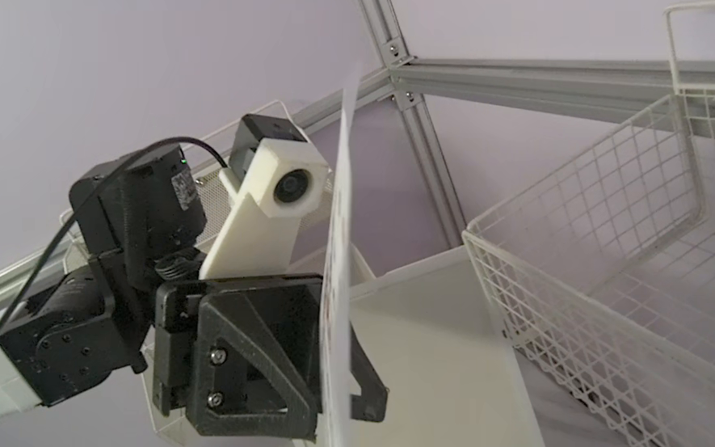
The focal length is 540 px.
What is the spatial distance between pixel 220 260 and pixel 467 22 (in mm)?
397

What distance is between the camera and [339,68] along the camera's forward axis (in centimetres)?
75.5

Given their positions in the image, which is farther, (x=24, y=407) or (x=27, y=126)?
(x=27, y=126)

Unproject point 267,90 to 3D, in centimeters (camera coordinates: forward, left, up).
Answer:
(73.5, 12.1, 16.5)

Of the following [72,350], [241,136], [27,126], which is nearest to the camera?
[241,136]

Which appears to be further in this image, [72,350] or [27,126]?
[27,126]

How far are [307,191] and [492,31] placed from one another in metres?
0.339

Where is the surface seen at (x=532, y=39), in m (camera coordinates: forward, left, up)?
(0.478, -0.149, 0.146)

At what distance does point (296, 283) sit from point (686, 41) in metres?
0.266

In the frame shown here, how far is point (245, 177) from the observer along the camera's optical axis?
0.270m

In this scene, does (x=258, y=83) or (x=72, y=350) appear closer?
(x=72, y=350)

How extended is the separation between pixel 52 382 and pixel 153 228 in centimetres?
12.6

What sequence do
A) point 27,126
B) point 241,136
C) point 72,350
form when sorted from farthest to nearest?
point 27,126 > point 72,350 > point 241,136

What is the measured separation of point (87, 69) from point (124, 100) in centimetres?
5.2

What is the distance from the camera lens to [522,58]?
19.99 inches

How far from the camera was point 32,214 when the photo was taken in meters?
0.687

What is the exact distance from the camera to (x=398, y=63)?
0.747m

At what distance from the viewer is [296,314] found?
0.296 meters

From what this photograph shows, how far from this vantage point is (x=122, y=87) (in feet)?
2.241

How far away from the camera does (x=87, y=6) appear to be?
652 millimetres

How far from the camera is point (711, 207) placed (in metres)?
0.338

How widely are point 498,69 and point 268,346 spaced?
0.370 meters

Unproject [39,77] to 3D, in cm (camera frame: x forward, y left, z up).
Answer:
(65.4, 38.3, 16.2)
